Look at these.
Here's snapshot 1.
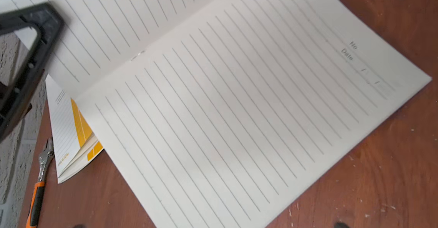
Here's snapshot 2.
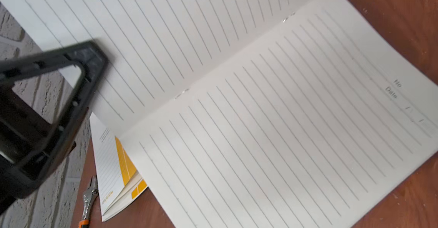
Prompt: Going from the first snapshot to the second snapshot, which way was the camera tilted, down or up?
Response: up

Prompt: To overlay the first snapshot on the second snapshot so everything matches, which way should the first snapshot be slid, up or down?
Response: down

